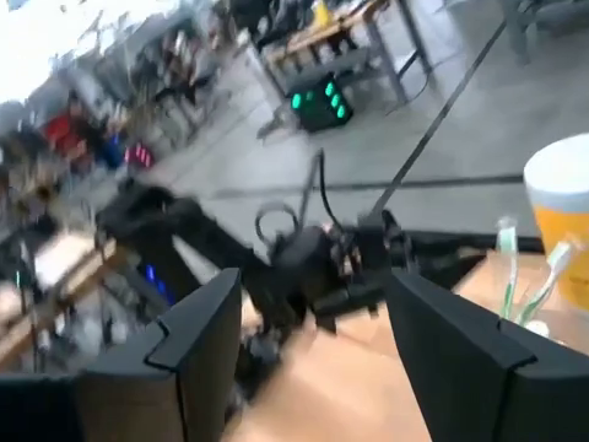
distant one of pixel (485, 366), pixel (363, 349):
Pixel (363, 349)
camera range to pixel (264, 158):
4.2 m
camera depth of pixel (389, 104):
3.6 m
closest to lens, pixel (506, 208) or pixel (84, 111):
Pixel (506, 208)
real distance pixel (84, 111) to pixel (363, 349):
6.0 m
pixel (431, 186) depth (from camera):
2.4 m
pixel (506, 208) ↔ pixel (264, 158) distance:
2.7 m
